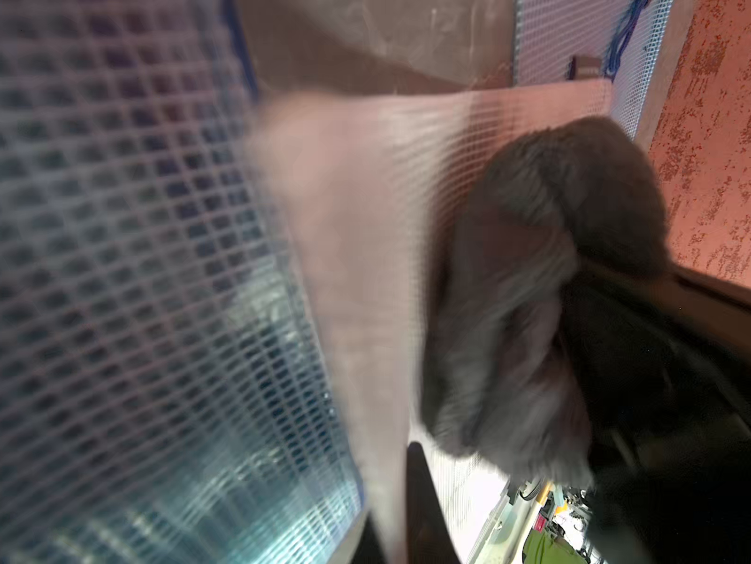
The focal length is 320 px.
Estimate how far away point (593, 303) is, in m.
0.104
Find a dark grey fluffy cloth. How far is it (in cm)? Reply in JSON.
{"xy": [565, 200], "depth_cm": 9.8}
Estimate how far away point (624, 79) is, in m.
0.233
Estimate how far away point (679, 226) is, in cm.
51.8
